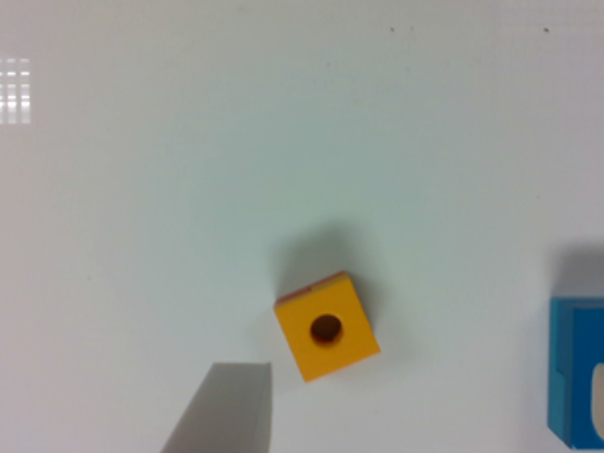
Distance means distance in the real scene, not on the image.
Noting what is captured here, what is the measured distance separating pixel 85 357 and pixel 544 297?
238 millimetres

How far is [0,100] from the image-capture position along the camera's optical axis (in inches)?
12.34

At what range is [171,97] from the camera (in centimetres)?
31.2

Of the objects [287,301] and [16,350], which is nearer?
[287,301]

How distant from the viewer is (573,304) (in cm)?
29.0

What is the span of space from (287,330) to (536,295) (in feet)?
0.43

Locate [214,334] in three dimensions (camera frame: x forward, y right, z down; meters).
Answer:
(0.313, -0.045, 0.056)

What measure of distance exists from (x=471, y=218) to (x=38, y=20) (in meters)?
0.25

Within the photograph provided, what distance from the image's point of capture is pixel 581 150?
0.31 metres

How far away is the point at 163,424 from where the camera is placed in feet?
1.03

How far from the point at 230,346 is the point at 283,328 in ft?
0.14

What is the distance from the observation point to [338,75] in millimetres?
311

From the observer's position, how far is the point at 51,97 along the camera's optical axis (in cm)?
31.3

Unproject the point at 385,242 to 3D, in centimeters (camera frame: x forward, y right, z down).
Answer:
(31.1, 4.3, 0.8)

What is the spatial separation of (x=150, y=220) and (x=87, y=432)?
0.12 m

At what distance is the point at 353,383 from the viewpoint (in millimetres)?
313

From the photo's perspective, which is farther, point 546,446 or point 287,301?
point 546,446

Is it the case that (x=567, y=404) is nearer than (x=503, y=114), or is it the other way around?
(x=567, y=404)

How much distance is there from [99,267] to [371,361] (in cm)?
14.9

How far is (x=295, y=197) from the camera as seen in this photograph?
311 millimetres

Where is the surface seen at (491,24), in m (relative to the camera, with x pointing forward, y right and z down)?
(0.310, 0.097, -0.103)
